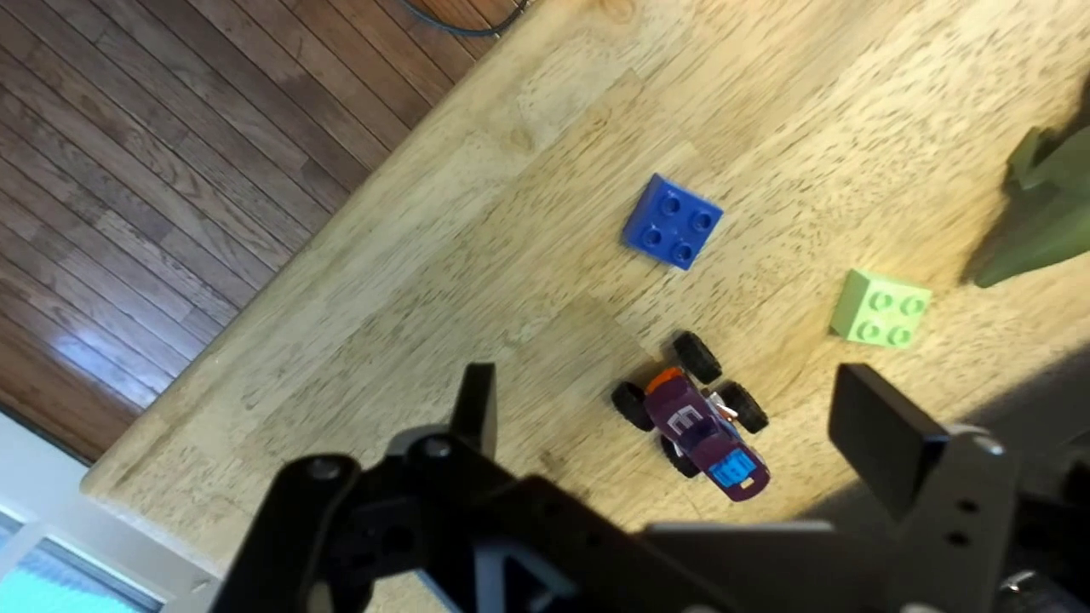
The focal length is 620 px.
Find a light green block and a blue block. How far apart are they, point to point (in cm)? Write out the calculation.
Light green block: pixel (886, 310), depth ≈ 29.5 cm
Blue block: pixel (673, 222), depth ≈ 28.0 cm
Offset in the image plane ≈ 11.1 cm
Depth offset = 29.5 − 28.0 = 1.5 cm
Distance = √(offset in the image plane² + depth offset²) = √(11.1² + 1.5²) = 11.2 cm
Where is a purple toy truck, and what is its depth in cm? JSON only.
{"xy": [703, 433], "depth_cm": 29.5}
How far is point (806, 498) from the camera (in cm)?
36.2
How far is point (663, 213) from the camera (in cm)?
27.4
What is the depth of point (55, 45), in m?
1.127
